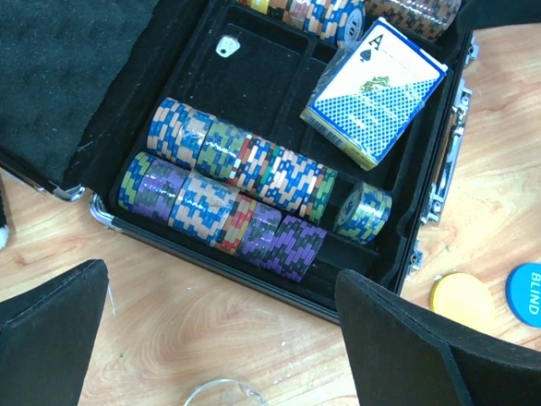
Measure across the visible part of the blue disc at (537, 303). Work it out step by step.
Physical span ≈ 5.0 cm
Opposite edges: (537, 263), (537, 327)
Span in pixels = 327 - 263 = 64 px
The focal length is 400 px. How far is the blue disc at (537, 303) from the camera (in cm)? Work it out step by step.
Depth = focal length * physical span / span in pixels = 400 * 5.0 / 64 = 31.2 cm
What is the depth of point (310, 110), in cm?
28.3
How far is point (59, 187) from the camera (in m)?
0.232
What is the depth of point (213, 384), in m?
0.266
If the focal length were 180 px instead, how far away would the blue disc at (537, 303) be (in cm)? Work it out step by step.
Depth = focal length * physical span / span in pixels = 180 * 5.0 / 64 = 14.1 cm
